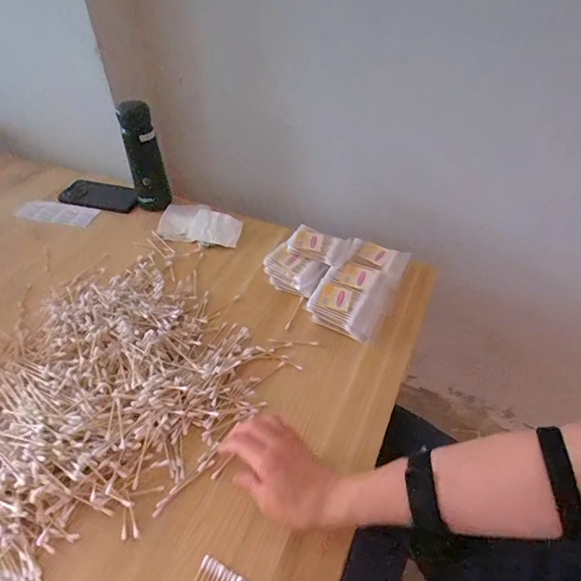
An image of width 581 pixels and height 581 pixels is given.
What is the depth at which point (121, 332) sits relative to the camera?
20.49 inches

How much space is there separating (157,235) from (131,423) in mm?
345

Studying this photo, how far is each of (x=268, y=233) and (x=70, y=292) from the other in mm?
312

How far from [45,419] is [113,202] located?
1.450 ft

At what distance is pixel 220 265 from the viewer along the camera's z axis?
2.142 feet

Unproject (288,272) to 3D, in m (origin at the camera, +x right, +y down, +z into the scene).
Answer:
(-0.003, -0.025, 0.581)

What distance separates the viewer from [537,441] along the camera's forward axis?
326 mm

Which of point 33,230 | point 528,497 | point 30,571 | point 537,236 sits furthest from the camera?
point 33,230

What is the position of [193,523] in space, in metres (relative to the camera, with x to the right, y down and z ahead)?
(-0.096, 0.229, 0.404)

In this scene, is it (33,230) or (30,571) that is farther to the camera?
(33,230)

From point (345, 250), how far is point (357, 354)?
15.1cm

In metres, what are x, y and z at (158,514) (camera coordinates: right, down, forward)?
(-0.131, 0.222, 0.407)

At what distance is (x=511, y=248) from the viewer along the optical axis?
63.5cm

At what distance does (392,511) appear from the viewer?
0.347m

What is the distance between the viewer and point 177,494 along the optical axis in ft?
1.384

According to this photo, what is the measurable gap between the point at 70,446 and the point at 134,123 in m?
0.486

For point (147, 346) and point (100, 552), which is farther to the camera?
point (147, 346)

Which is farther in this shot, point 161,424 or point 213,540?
point 161,424

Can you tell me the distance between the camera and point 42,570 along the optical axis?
37.2 cm

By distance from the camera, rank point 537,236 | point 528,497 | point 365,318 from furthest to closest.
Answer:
point 537,236, point 365,318, point 528,497

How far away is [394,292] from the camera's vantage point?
584 mm

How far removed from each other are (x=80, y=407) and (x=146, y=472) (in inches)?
4.15

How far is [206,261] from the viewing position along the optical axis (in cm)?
65.7
